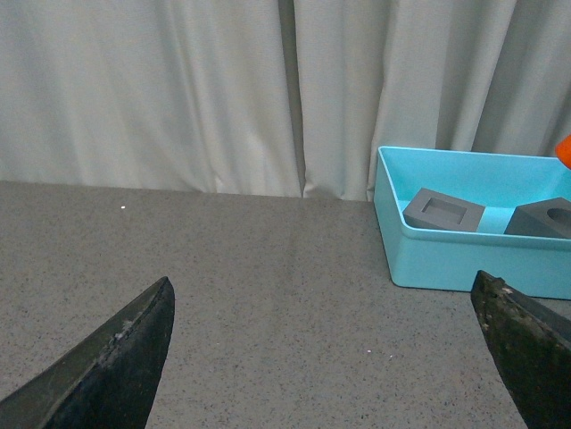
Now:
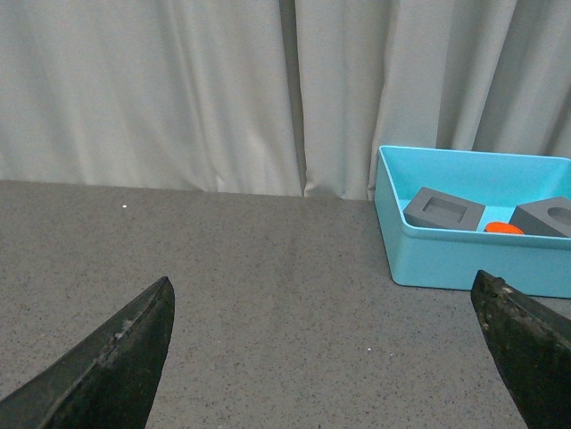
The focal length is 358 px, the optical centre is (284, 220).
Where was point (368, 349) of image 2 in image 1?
[368, 351]
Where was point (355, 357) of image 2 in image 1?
[355, 358]
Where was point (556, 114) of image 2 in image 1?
[555, 115]
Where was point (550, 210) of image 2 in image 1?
[549, 211]
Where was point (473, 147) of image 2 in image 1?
[472, 148]
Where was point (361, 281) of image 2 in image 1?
[361, 282]
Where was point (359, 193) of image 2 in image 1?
[359, 194]
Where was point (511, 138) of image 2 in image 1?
[510, 139]
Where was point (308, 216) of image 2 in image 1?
[307, 217]
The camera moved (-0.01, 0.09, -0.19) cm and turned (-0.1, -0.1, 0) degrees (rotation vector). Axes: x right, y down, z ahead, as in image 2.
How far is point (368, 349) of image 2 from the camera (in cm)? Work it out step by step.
In image 1: (368, 351)
Lens distortion: small
Without the rotation = (368, 351) rotated by (0.1, 0.1, 0) degrees = (369, 350)
Shift in x = 369 - 368 = 1 px, too small to triangulate
Estimated depth ≈ 39.3 cm
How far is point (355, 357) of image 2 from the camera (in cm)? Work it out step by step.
In image 1: (355, 358)
Lens distortion: small
Without the rotation = (355, 358) rotated by (0.1, 0.1, 0) degrees = (356, 357)
Shift in x = 356 - 355 = 1 px, too small to triangulate
Estimated depth ≈ 38.6 cm
